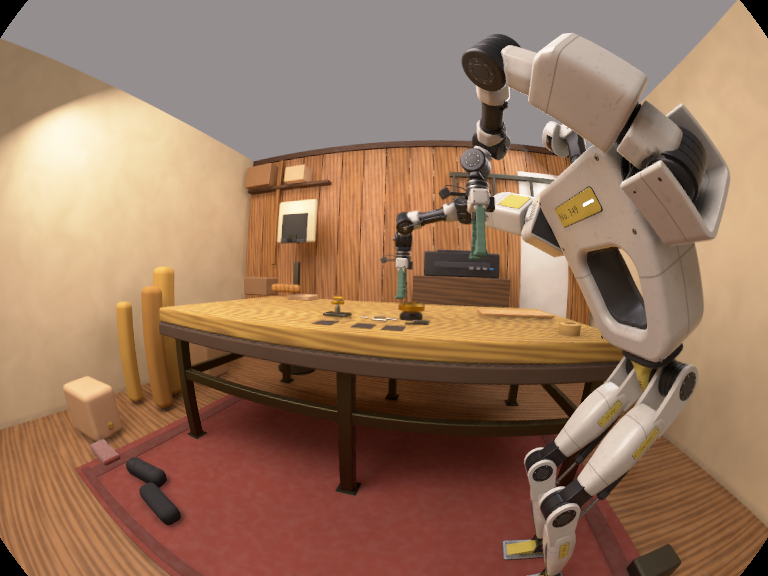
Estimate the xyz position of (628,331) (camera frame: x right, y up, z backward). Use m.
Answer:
(0.614, -0.109, -0.496)

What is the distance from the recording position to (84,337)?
124.1 centimetres

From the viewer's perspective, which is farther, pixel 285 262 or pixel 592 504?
pixel 285 262

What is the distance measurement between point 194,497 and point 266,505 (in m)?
0.370

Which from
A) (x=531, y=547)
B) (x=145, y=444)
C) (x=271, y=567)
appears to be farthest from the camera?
(x=145, y=444)

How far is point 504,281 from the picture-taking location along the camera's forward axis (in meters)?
2.220

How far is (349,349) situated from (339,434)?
0.427m

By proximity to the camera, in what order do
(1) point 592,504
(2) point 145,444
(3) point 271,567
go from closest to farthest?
(1) point 592,504 < (3) point 271,567 < (2) point 145,444

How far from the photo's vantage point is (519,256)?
274.3 centimetres

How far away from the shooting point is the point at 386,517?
93.1 cm

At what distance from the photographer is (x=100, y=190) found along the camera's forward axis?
1.305m

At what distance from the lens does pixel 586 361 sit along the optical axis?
0.833 metres

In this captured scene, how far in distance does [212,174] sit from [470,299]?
3.153 metres

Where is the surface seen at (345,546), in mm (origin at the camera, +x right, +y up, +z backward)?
(-152, -1022, -744)

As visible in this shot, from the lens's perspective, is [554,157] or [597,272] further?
[554,157]

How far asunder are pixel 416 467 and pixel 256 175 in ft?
11.785

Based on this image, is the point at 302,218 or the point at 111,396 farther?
the point at 302,218

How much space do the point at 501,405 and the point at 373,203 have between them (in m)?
2.486

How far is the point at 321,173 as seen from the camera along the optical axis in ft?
10.491

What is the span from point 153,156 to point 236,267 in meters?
1.822

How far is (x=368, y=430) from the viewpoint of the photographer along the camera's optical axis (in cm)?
173.8

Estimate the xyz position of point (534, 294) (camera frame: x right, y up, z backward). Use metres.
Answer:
(1.643, -0.071, -2.710)

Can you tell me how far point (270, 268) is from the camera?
336.2cm
